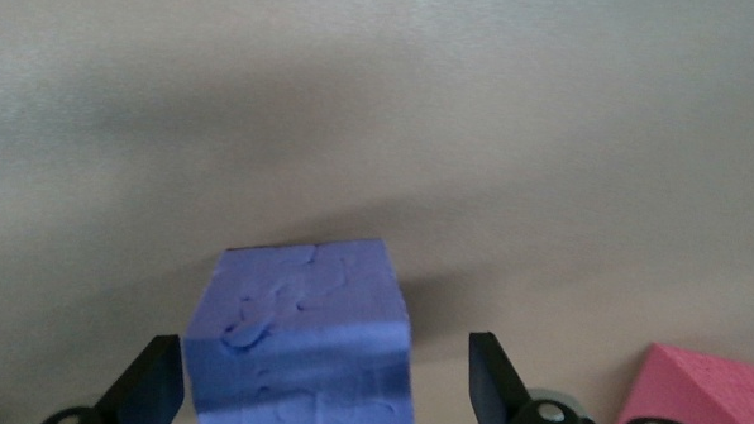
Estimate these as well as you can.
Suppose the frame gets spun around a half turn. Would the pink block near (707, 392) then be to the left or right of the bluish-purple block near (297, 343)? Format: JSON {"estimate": "left"}
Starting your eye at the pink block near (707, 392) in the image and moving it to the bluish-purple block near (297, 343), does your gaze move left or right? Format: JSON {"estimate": "left"}
